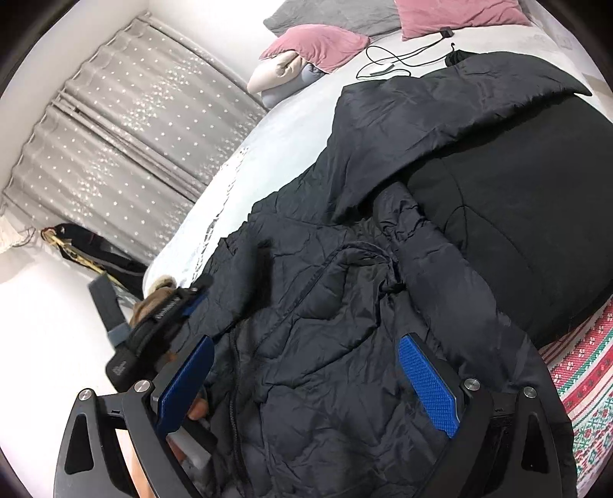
Quick one: the spot at pixel column 231, row 330 or the spot at pixel column 385, row 157, which is farther out from the camera?
the spot at pixel column 231, row 330
What's the distance from my viewpoint to the spot at pixel column 222, row 123? [cm]
236.3 cm
Say how far the spot at pixel column 222, row 123 is from the spot at pixel column 231, row 330. [cm]
290.5 cm
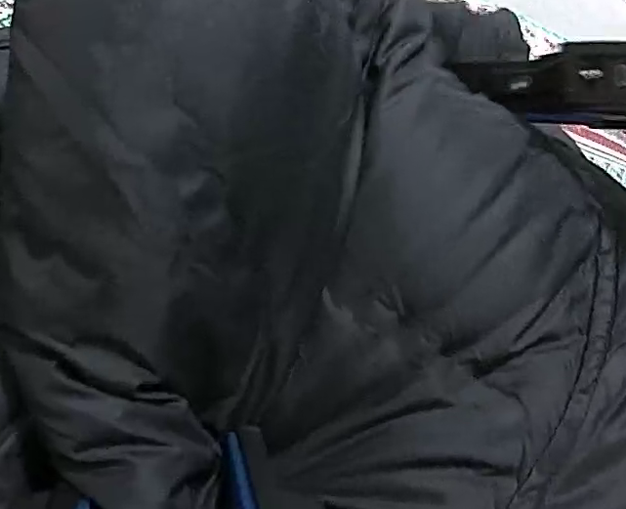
Quick one: the spot at pixel column 101, row 78 or the dark navy puffer jacket at pixel column 280, row 230, which is farther out from the camera?
the dark navy puffer jacket at pixel column 280, row 230
What's the distance from my viewpoint to the spot at pixel column 403, row 115? [cm]
17.3 cm
Say how far the dark navy puffer jacket at pixel column 280, row 230 is from the spot at pixel column 284, row 115. [cm]
2.7 cm
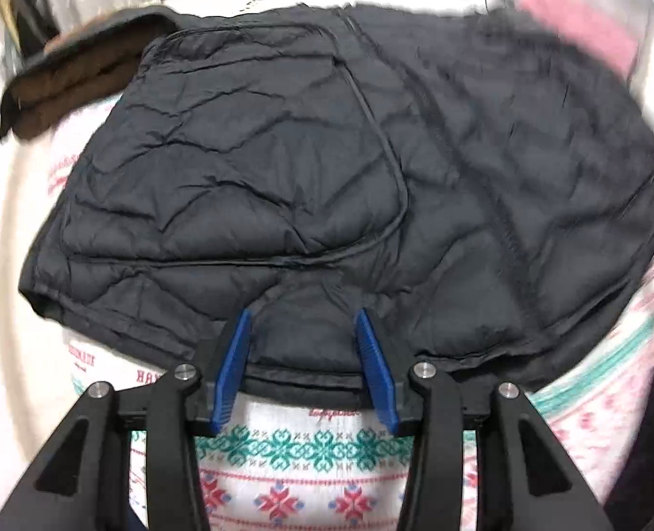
Quick one: the patterned blanket at pixel column 304, row 468 or the spot at pixel column 93, row 174, which is farther out from the camera?
the spot at pixel column 93, row 174
What's the distance from my viewpoint to the spot at pixel column 183, row 80? [cm]
20.3 cm
Say how far the spot at pixel column 61, row 156 is from the patterned blanket at pixel column 304, row 468. [cm]
35.9 cm
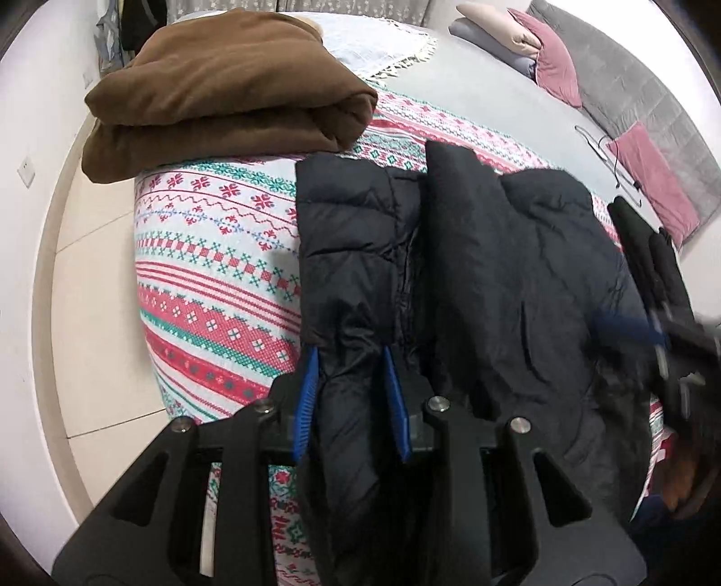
Quick one: the grey bedspread at pixel column 496, row 108 or the patterned blanket at pixel column 212, row 289, which is farther out from the camera?
the grey bedspread
What's the distance from my viewpoint to the folded brown garment at pixel column 225, row 86? [cm]
17.0 cm
Say how far the patterned blanket at pixel column 212, row 289 is from the grey bedspread at pixel column 496, row 108. [cm]
68.9 cm
